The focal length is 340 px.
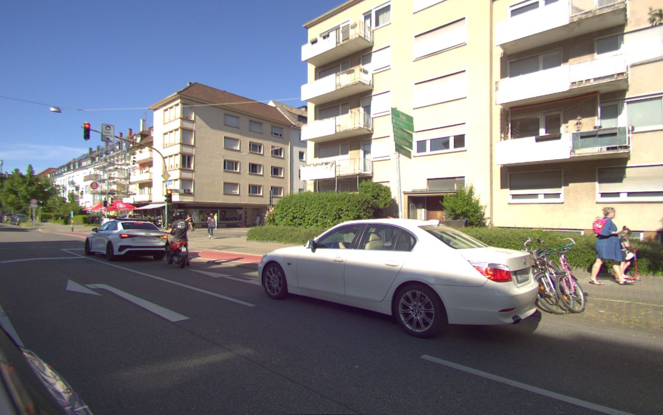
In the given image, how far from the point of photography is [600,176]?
14849mm

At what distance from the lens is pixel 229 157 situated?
4304 cm

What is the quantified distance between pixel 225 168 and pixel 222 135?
391 centimetres

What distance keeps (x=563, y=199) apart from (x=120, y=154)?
192 feet

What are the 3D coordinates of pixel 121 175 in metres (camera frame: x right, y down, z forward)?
(-31.62, -4.62, 53.05)

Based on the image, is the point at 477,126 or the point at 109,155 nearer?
the point at 477,126

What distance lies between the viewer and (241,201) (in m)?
44.2

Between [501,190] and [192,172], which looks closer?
[501,190]

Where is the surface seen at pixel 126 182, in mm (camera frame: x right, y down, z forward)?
(-31172, -3674, 53619)

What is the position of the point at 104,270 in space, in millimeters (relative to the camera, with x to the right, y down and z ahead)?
(-5901, 1648, 9156)

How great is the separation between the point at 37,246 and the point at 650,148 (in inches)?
1061

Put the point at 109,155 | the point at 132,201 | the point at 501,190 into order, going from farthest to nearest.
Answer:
the point at 109,155
the point at 132,201
the point at 501,190

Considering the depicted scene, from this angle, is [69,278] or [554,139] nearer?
[69,278]

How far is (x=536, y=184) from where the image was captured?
1644cm

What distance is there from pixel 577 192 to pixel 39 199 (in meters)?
59.2

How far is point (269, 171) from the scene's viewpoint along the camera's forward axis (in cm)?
4767

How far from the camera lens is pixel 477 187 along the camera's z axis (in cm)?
1754

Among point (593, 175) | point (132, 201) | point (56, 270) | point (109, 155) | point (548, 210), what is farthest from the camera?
point (109, 155)

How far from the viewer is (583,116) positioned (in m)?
15.1

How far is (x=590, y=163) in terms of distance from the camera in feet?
49.2

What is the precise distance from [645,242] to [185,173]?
127 feet

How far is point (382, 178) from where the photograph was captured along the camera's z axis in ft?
70.7

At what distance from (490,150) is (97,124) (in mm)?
20740
